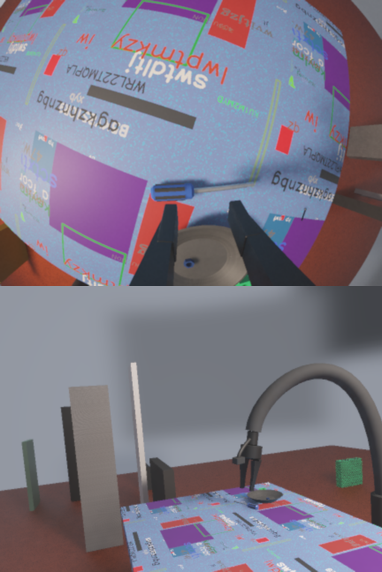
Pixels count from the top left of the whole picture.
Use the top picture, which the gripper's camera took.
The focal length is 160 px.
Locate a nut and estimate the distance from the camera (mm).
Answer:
[189,264], 176 mm

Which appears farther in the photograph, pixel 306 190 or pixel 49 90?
pixel 306 190

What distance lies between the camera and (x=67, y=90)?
167 mm

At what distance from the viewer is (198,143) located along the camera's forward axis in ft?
0.601

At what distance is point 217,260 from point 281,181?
0.470 ft

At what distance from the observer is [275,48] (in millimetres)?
193

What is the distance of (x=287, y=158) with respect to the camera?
19.4cm

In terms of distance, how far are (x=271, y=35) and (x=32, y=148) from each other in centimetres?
41.2

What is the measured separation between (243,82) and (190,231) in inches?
7.55

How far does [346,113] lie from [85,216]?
485 millimetres

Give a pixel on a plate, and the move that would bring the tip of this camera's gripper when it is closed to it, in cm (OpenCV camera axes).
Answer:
(208, 257), offset (1.5, 10.6, 6.8)

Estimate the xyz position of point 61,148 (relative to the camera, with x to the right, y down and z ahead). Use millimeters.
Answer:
(-174, 8, 167)

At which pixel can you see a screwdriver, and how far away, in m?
(187,190), 0.164 m

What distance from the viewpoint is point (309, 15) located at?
0.673 ft

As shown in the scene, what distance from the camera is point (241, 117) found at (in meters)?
0.188

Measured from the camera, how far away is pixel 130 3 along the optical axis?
0.173 metres

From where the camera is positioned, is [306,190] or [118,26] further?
[306,190]

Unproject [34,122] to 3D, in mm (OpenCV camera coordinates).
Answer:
(-241, -31, 161)

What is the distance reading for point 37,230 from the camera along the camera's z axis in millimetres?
159
